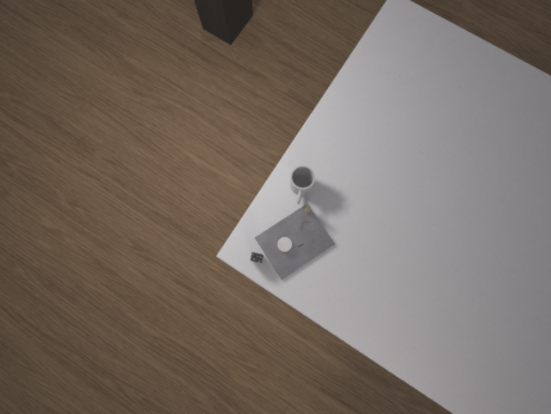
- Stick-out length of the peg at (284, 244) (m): 0.024
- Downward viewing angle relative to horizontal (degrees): 80
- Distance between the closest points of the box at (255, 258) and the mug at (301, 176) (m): 0.180
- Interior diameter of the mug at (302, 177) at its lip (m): 0.063
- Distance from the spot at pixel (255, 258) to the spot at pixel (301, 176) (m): 0.295
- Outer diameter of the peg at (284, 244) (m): 0.042
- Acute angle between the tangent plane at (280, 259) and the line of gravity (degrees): 90
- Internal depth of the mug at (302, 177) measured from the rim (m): 0.079
